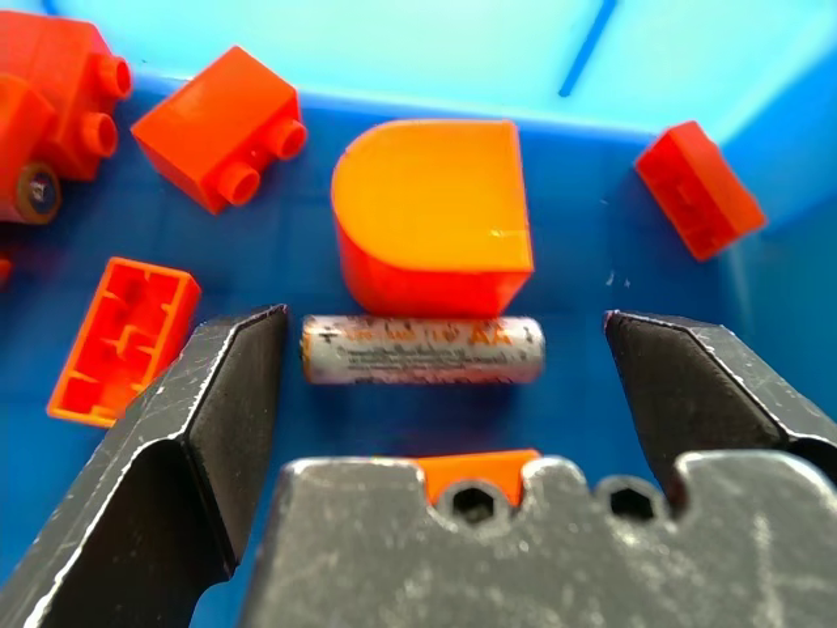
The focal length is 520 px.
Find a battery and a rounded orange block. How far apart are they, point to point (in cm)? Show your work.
Battery: pixel (423, 351), depth ≈ 10.6 cm
Rounded orange block: pixel (433, 216), depth ≈ 9.5 cm
Gap across the image ≈ 2.6 cm
Depth gap = 10.6 - 9.5 = 1.1 cm
Distance = √(gap across the image² + depth gap²) = √(2.6² + 1.1²) = 2.8 cm
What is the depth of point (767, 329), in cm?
12.5
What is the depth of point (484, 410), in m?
0.12
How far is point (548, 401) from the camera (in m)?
0.12
